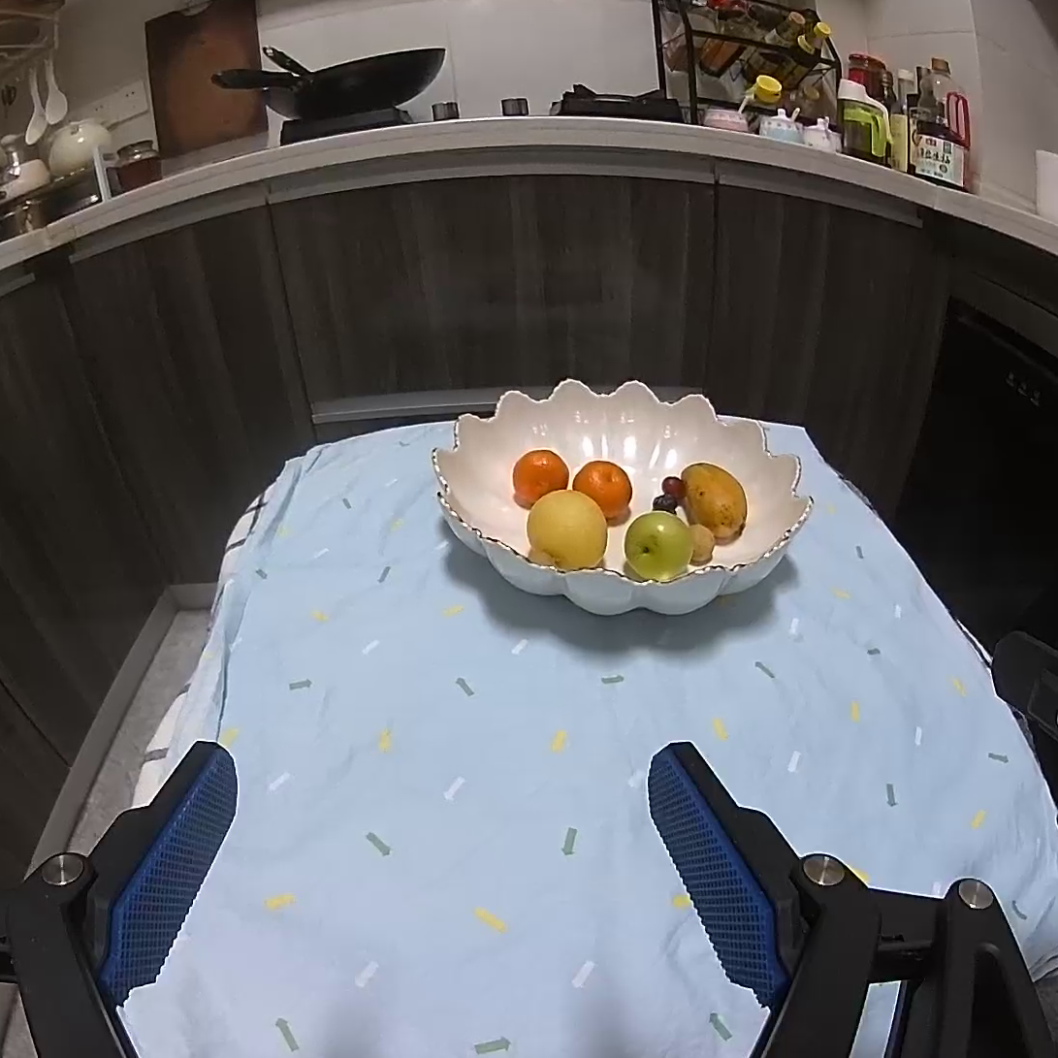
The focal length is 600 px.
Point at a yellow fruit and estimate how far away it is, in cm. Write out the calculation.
Pixel: (566, 529)
Opposite edges: (527, 530), (607, 530)
Size in the image = 607 - 527 = 80 px
Physical size ≈ 5.4 cm
Depth = focal length · physical size / size in the image = 600 · 5.4 / 80 = 40.5 cm
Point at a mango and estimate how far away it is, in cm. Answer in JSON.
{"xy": [716, 498], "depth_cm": 40.8}
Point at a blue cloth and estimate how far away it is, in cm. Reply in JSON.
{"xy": [497, 753], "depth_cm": 31.2}
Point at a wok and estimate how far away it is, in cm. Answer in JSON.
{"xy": [342, 84], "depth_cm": 66.1}
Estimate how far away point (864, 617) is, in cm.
34.7
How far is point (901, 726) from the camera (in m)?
0.278
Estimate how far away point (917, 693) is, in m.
0.291
